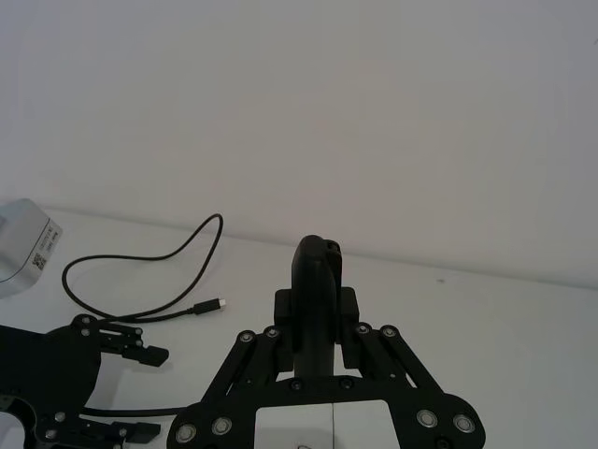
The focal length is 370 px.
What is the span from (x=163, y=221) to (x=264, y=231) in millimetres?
181

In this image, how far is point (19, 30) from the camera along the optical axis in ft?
1.73

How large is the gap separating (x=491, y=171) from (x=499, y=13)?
195mm

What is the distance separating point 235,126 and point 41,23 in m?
0.31

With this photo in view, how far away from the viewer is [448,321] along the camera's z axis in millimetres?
443

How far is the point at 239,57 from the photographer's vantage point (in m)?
0.49

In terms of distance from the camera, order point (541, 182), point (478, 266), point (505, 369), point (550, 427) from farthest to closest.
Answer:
point (478, 266) → point (541, 182) → point (505, 369) → point (550, 427)

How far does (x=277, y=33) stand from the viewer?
47.3 cm

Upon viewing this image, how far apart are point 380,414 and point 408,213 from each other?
0.48 m

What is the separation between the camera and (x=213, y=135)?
55.4 cm

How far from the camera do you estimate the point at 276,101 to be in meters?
0.51

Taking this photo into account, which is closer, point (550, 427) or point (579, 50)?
point (550, 427)

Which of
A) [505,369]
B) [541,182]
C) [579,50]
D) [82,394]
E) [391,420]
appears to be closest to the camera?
[391,420]

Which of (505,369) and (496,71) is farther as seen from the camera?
(496,71)

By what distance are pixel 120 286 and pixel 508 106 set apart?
54.6 cm

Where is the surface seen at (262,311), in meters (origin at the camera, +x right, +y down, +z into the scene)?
(-0.046, 0.103, 0.439)

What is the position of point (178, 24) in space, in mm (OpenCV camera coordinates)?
(-164, -268, 489)

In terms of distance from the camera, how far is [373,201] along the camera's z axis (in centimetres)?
55.8

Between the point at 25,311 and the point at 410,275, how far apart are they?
0.48 m

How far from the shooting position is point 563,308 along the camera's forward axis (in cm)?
48.5

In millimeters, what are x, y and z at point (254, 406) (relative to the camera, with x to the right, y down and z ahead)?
(-14, 54, 108)

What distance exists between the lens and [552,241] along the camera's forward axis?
53.9 centimetres
